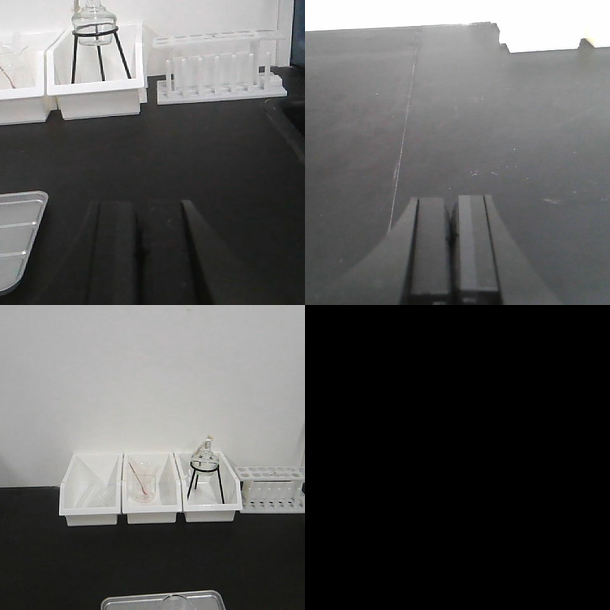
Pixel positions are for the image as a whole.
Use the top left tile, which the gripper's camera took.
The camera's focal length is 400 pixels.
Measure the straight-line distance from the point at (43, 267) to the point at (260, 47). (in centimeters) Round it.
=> roughly 54 cm
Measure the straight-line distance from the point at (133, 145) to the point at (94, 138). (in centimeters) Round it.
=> roughly 7 cm
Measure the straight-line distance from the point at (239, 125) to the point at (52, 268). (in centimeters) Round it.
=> roughly 35 cm
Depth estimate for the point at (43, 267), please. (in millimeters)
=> 374 mm from the camera.
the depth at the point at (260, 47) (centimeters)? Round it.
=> 72 cm.
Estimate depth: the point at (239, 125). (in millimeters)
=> Its depth is about 605 mm.
